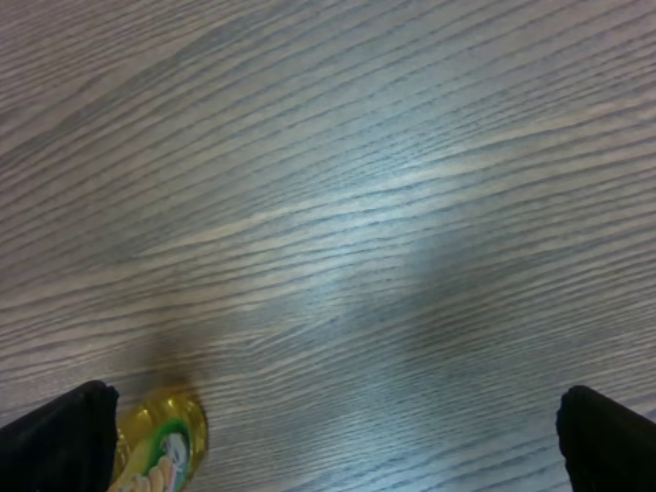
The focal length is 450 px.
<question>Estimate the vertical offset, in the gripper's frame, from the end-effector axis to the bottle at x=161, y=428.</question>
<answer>Down 121 mm</answer>
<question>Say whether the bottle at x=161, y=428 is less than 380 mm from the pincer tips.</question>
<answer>Yes</answer>
